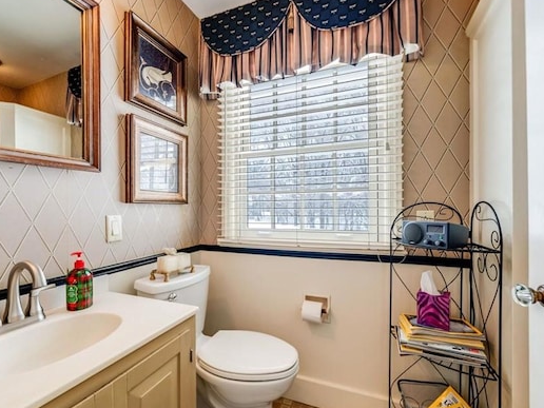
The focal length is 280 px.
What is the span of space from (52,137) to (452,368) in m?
1.96

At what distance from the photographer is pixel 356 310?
1.51 m

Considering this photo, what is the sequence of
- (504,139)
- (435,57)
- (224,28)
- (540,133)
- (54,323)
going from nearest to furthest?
(540,133) < (54,323) < (504,139) < (435,57) < (224,28)

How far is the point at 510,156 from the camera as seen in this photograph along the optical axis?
98cm

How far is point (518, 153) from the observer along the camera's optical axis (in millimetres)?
951

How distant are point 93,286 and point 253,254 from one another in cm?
87

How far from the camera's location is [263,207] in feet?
5.73

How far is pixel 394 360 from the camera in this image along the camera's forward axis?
4.76ft

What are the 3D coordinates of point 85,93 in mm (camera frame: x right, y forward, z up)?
(-749, 1090, 443)

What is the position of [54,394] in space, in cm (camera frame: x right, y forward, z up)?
(-44, 54, -38)

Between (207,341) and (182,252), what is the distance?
21.1 inches

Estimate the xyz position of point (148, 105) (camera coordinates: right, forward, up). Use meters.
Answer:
(-0.63, 1.39, 0.49)

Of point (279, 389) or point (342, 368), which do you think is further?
point (342, 368)

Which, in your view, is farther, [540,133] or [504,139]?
[504,139]

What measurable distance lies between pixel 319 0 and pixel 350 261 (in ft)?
4.65

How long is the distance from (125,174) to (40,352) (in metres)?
0.76

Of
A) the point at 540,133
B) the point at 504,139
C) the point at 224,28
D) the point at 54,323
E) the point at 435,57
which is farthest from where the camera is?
the point at 224,28

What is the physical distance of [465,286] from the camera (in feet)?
4.46

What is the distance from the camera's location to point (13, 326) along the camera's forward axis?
79cm

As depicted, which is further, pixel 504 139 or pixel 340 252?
pixel 340 252

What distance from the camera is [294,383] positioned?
1.60 m

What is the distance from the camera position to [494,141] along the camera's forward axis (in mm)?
1124

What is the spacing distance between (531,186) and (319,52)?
118 centimetres
